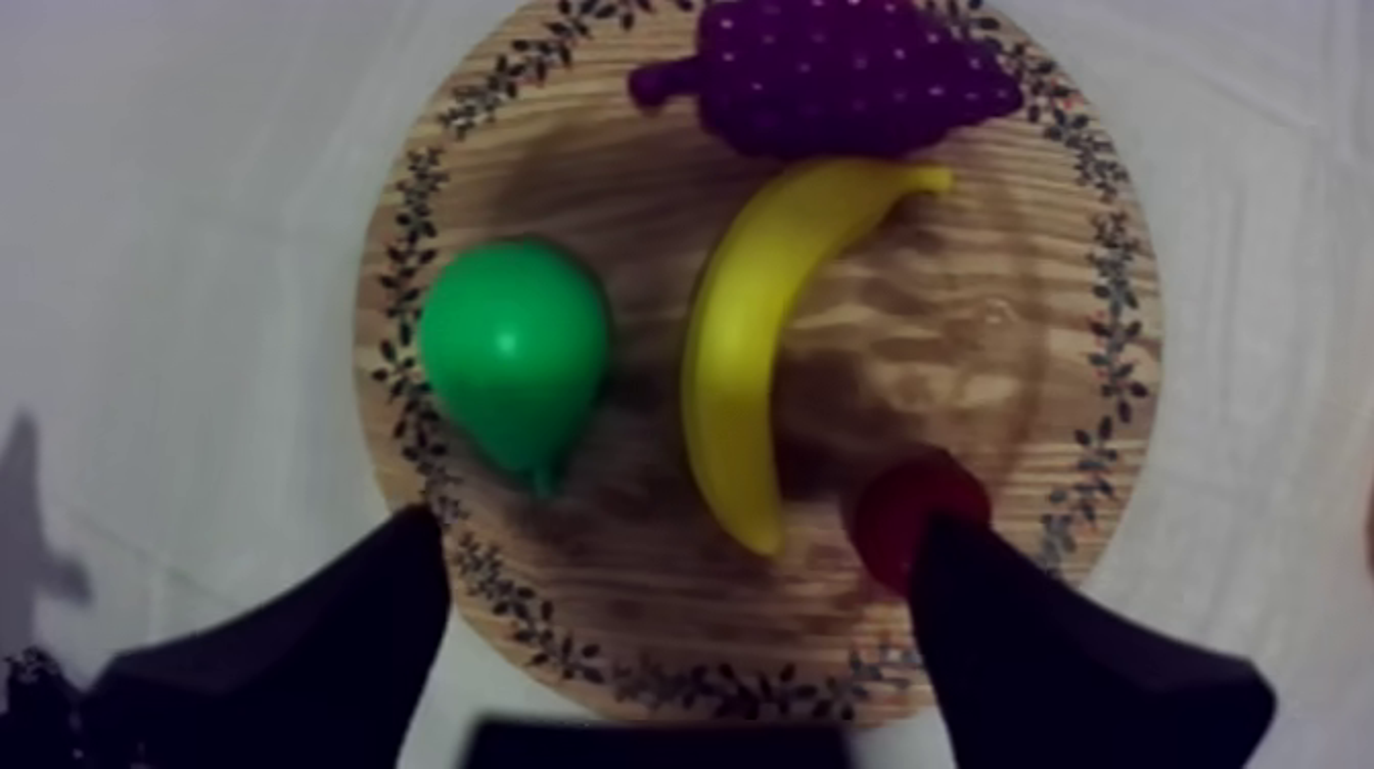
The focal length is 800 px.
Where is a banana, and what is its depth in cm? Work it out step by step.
Location: (822, 203)
Endpoints: (704, 491), (860, 160)
Span in the image = sqrt((860 - 704)^2 + (491 - 160)^2) = 366 px
Actual span ≈ 12.2 cm
Depth = focal length * actual span / span in the image = 800 * 12.2 / 366 = 26.7 cm
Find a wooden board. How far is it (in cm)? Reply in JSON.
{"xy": [970, 346], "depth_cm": 27.7}
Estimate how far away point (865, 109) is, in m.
0.235
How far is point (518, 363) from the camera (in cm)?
23.8
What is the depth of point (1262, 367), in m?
0.270
